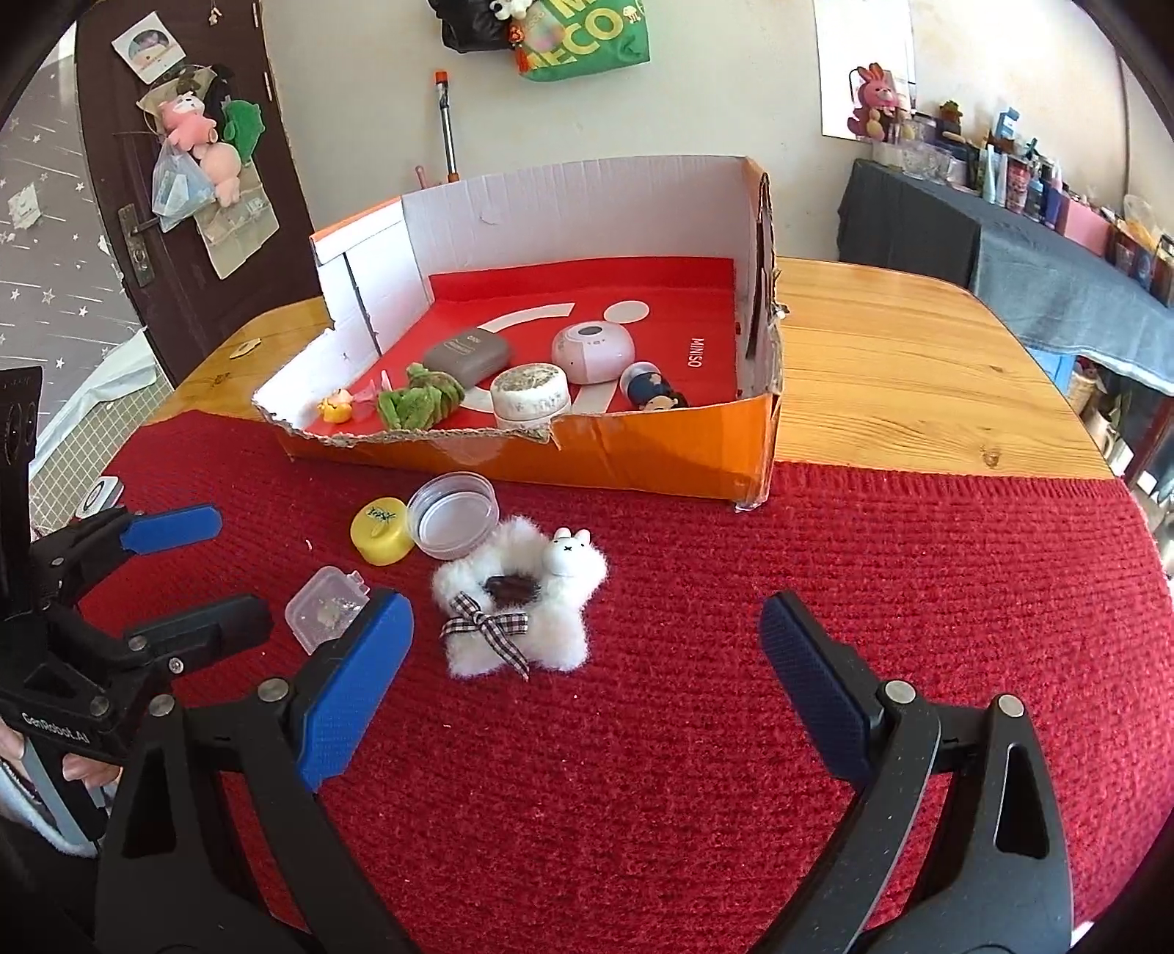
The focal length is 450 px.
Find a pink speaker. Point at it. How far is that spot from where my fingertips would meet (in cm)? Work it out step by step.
Where the fingertips would meet: pixel (588, 592), depth ≈ 12.9 cm
Pink speaker: pixel (593, 352), depth ≈ 22.7 cm
Forward = object depth - fingertip depth = 22.7 - 12.9 = 9.8 cm
Right of the fingertips ≈ 0.3 cm
Down from the fingertips ≈ -9.5 cm
Total distance = √(forward² + right² + down²) = √(9.8² + 0.3² + (-9.5)²) = 13.7 cm
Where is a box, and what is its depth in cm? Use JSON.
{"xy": [642, 207], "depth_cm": 27.9}
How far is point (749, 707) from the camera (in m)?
0.12
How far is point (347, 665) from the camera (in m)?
0.07
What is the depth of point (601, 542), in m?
0.17
